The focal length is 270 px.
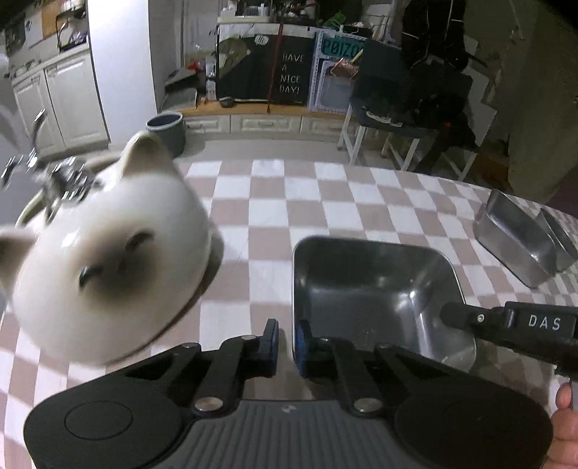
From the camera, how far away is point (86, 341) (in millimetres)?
131

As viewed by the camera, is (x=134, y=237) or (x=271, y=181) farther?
(x=271, y=181)

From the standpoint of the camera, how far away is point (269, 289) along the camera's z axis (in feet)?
0.717

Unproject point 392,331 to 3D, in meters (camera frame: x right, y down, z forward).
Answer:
(0.083, 0.053, 0.198)

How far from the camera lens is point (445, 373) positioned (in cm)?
7.1

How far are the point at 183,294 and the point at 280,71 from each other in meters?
1.765

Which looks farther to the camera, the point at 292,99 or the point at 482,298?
the point at 292,99

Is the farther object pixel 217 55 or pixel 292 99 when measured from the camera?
pixel 292 99

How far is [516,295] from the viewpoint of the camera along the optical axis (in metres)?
0.243

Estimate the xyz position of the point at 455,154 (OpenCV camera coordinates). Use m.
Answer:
(1.262, -0.833, 1.625)

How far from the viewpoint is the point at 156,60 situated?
4.004 feet

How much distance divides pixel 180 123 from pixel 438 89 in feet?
5.633

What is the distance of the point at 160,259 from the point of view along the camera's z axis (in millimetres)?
149

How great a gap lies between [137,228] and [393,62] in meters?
1.780

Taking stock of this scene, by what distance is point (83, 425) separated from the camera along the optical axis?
0.041 meters

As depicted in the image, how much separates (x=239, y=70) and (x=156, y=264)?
5.862 feet

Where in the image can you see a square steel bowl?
(376, 289)

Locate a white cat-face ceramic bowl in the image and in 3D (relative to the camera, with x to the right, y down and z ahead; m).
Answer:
(105, 267), at (-0.098, 0.002, 0.121)

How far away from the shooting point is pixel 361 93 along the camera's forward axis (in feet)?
4.541
